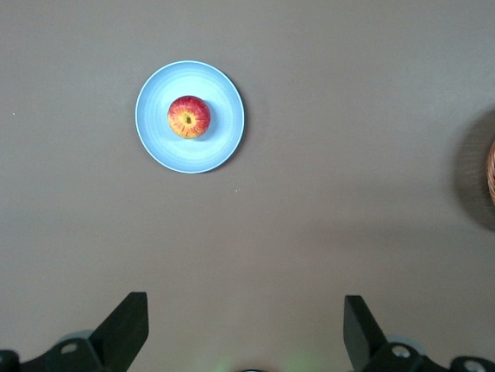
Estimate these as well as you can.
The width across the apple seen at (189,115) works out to 0.070 m.
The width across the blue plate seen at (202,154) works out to 0.198 m.
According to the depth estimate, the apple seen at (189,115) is 0.561 m from the camera.
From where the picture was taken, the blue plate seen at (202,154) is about 0.627 m away.
